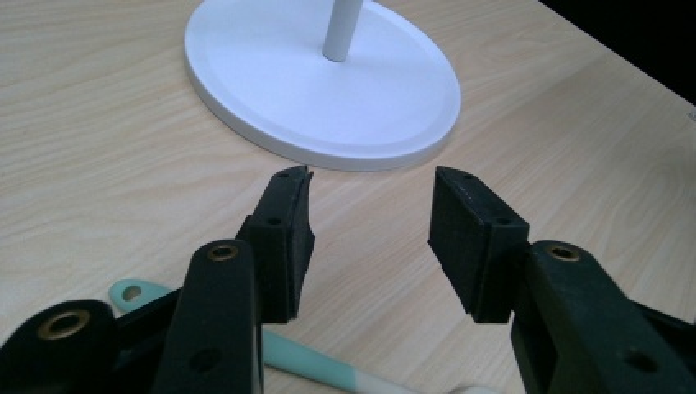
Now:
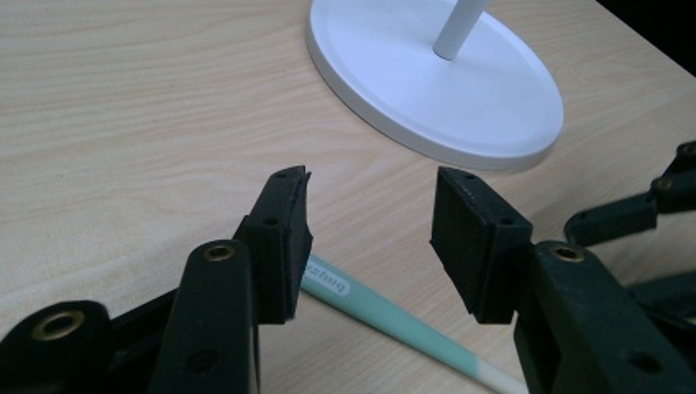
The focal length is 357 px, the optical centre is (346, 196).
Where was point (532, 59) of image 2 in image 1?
[431, 49]
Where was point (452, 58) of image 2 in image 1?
[343, 59]
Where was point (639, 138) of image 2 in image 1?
[544, 113]
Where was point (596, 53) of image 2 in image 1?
[504, 32]
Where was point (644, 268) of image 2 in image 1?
hidden
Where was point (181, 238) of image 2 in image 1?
[28, 300]
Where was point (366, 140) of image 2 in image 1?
[249, 159]
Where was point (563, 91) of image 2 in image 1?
[467, 75]
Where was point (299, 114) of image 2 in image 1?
[174, 142]
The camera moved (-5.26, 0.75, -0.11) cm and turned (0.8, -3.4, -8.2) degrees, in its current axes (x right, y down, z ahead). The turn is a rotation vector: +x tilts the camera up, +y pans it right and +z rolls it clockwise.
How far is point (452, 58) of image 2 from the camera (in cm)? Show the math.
In image 1: (343, 59)
Lens distortion: small
Corrected for the turn = (343, 59) rotated by (-0.8, 3.4, 8.2) degrees = (383, 67)
Disparity in x = 383 − 452 = -69 px
Pixels from centre = 383 − 346 = 37 px
Depth = (focal length × move right − pixels from centre × move ahead) / disparity = (357 × (-5.26) − 37 × (-0.11)) / (-69) = (-1877.82 − (-4.07)) / (-69) = -1873.75 / (-69) = 27.2 cm
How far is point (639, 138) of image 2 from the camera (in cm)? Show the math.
In image 1: (544, 113)
Lens distortion: small
Corrected for the turn = (544, 113) rotated by (-0.8, 3.4, 8.2) degrees = (582, 147)
Disparity in x = 582 − 639 = -57 px
Pixels from centre = 582 − 346 = 236 px
Depth = (focal length × move right − pixels from centre × move ahead) / disparity = (357 × (-5.26) − 236 × (-0.11)) / (-57) = (-1877.82 − (-25.96)) / (-57) = -1851.86 / (-57) = 32.5 cm
